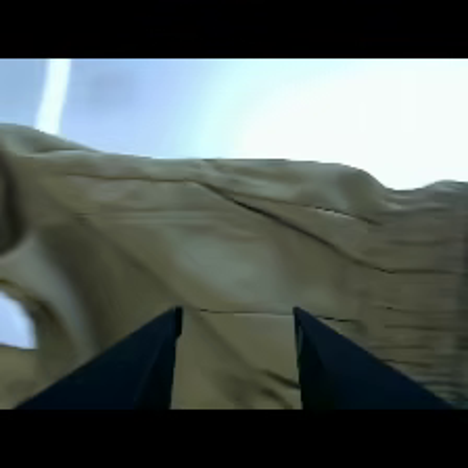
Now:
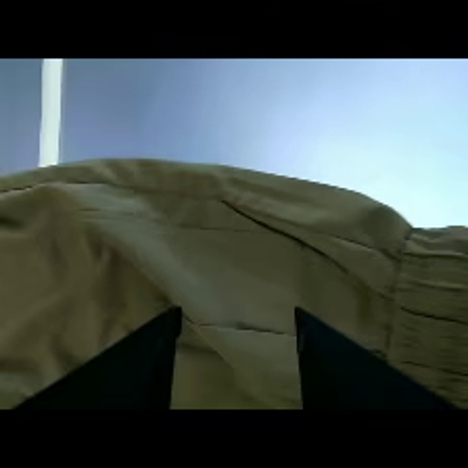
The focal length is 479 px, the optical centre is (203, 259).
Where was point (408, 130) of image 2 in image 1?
out of view
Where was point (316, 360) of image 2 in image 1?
on the gripper
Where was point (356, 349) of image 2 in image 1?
on the gripper
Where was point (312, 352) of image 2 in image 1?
on the gripper
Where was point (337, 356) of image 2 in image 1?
on the gripper
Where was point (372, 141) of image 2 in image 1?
out of view
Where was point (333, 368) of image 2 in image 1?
on the gripper
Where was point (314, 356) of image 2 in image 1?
on the gripper
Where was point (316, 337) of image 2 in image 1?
on the gripper
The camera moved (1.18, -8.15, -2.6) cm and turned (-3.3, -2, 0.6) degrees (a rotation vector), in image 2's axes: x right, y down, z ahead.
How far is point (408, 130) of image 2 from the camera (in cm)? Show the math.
Same point in image 1: out of view, so can't triangulate
Depth: about 29.5 cm
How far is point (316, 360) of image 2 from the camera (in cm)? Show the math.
Same point in image 1: it moves with the camera, so can't triangulate
Depth: about 13.5 cm
